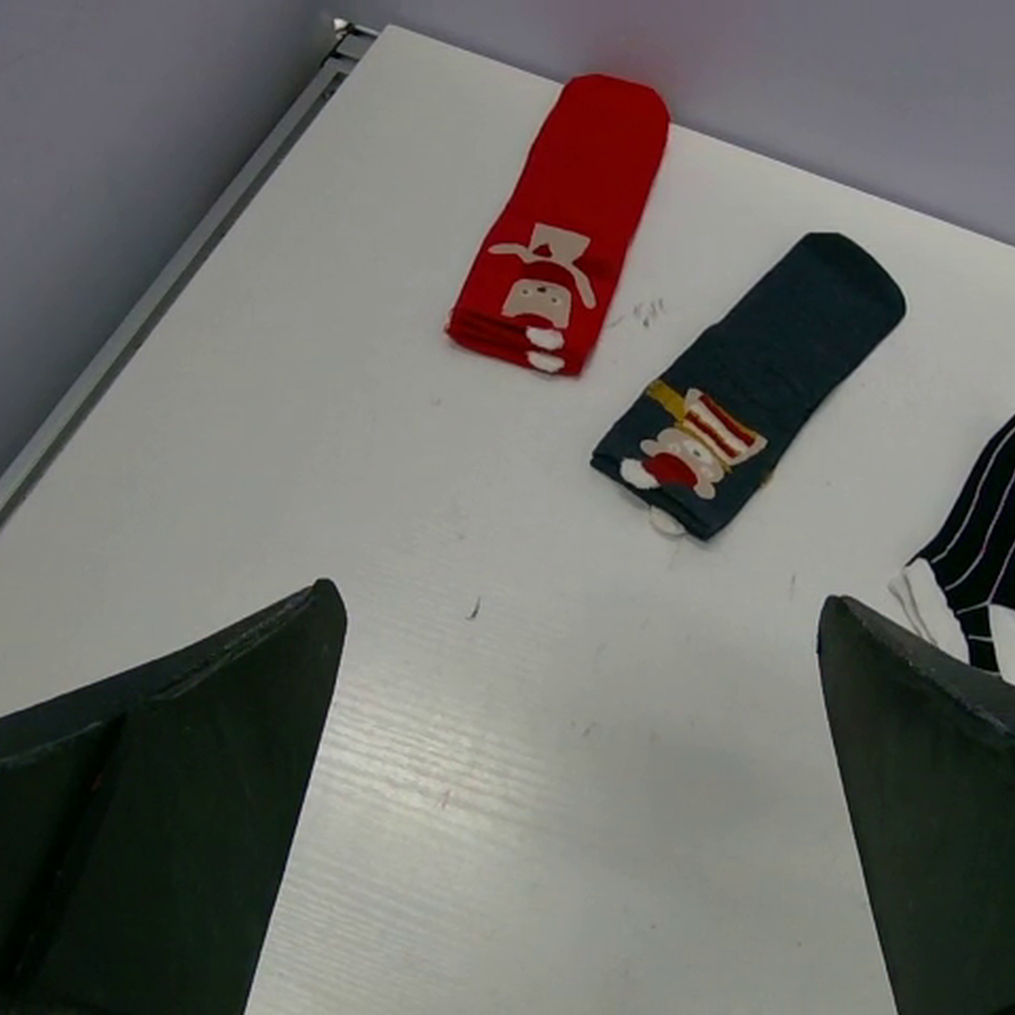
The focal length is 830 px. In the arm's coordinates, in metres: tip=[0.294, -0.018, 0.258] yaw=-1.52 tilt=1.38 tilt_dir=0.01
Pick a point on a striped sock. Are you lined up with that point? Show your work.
Striped sock: pixel (988, 593)
Going straight down, the gripper lands at: (494, 817)
Gap right in the picture ≈ 0.253 m
Gap up in the picture ≈ 0.121 m
Picture right, in the arm's axes = (cos(yaw), sin(yaw)) = (cos(-1.52), sin(-1.52)) = (0.051, -0.999)
Picture up, in the arm's axes = (-sin(yaw), cos(yaw)) = (0.999, 0.051)
Move = gap right · picture right + gap up · picture up = 0.253 · (0.051, -0.999) + 0.121 · (0.999, 0.051) = (0.134, -0.247) m
Target = tip + move = (0.294, -0.018) + (0.134, -0.247) = (0.428, -0.265) m
Distance to move = √(0.134² + (-0.247)²) = 0.281 m
Lined up (within 0.02 m)? 0.281 ≥ 0.02, so no
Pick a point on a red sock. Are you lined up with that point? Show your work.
Red sock: pixel (533, 305)
Going straight down, the gripper lands at: (494, 817)
Gap right in the picture ≈ -0.001 m
Gap up in the picture ≈ 0.276 m
Picture right, in the arm's axes = (cos(yaw), sin(yaw)) = (cos(-1.52), sin(-1.52)) = (0.051, -0.999)
Picture up, in the arm's axes = (-sin(yaw), cos(yaw)) = (0.999, 0.051)
Move = gap right · picture right + gap up · picture up = -0.001 · (0.051, -0.999) + 0.276 · (0.999, 0.051) = (0.276, 0.015) m
Target = tip + move = (0.294, -0.018) + (0.276, 0.015) = (0.570, -0.003) m
Distance to move = √(0.276² + 0.015²) = 0.276 m
Lined up (within 0.02 m)? 0.276 ≥ 0.02, so no
